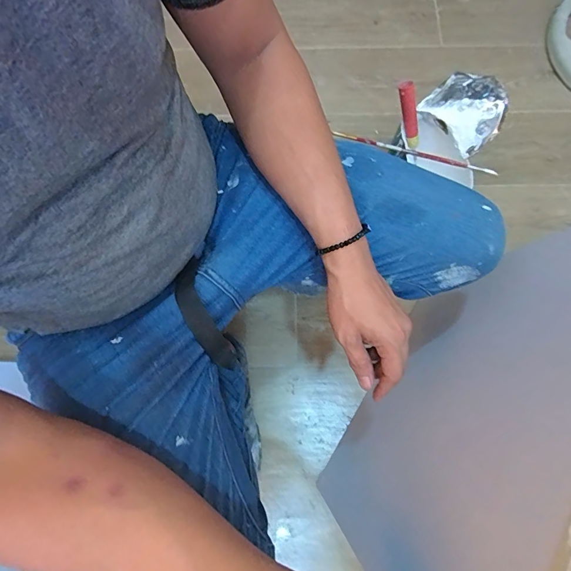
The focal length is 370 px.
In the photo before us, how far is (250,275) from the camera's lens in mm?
408

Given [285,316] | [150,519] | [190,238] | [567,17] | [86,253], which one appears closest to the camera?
[150,519]

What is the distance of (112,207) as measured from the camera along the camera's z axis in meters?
0.285

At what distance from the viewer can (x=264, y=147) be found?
377 mm

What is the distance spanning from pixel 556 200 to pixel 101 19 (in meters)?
0.985

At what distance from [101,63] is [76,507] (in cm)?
28.2

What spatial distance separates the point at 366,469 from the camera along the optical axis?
60.9 cm

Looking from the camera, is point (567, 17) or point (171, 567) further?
point (567, 17)

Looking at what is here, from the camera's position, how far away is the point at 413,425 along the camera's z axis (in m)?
0.614

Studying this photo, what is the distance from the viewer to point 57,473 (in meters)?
0.250

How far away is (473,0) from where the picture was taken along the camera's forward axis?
0.994 m

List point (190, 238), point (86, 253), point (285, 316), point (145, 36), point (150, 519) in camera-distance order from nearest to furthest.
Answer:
point (145, 36)
point (150, 519)
point (86, 253)
point (190, 238)
point (285, 316)

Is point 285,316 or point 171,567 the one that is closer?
point 171,567

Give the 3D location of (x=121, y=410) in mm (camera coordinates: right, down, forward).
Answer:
(-152, 116, 342)

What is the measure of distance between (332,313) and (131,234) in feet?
0.679

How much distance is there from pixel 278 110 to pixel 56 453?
340 millimetres

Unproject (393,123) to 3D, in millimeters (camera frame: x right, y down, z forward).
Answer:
(259, -390, 880)

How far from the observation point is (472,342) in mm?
589

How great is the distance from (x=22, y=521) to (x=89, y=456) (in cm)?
4.9

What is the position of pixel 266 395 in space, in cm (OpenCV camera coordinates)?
(-3.8, 22.5, 74.9)

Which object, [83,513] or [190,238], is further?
[190,238]

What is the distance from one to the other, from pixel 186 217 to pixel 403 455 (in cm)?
50.5

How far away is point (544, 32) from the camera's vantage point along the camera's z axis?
3.143 ft
